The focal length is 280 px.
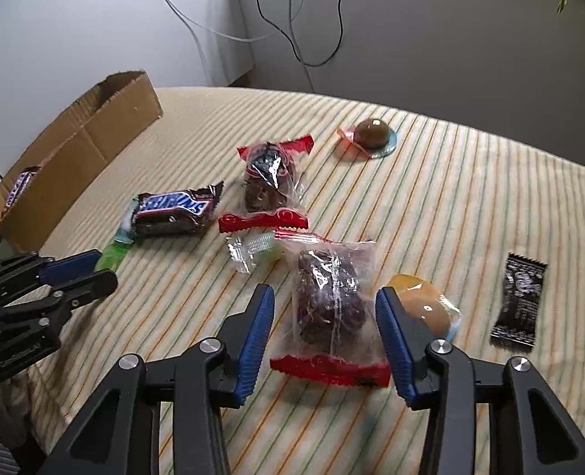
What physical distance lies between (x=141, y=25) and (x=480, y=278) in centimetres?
60.3

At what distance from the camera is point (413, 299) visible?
12.2 centimetres

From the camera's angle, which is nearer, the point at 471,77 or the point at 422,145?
the point at 422,145

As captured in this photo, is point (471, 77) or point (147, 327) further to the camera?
point (471, 77)

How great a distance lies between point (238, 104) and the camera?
0.897ft

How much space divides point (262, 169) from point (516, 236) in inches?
6.47

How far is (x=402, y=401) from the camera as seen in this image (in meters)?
0.106

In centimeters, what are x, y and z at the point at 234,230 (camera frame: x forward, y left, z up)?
(16.9, 3.5, 0.4)

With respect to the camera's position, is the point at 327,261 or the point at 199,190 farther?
the point at 199,190

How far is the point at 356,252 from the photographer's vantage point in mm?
130

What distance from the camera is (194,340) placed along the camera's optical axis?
14.4 cm

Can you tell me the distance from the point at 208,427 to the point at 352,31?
24.16 inches

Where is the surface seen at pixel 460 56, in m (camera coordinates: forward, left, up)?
(0.364, -0.301, 0.332)

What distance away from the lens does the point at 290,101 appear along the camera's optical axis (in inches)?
10.13

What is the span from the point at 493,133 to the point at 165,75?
0.685 meters

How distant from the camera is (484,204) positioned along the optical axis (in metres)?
0.152

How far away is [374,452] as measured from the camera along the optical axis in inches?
3.74

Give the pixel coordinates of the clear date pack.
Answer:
(332, 294)
